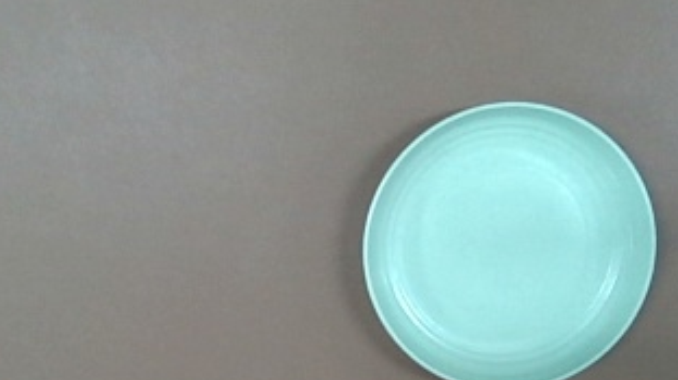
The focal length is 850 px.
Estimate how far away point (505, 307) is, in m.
0.603
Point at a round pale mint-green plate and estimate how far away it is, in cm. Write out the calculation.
Location: (509, 242)
Edges: (405, 351), (614, 142)
Size in pixels = √((614 − 405)² + (351 − 142)²) = 296 px
Physical size ≈ 20.0 cm
Depth = focal length × physical size / size in pixels = 850 × 20.0 / 296 = 57.4 cm
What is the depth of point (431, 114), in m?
0.584
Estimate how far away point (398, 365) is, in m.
0.620
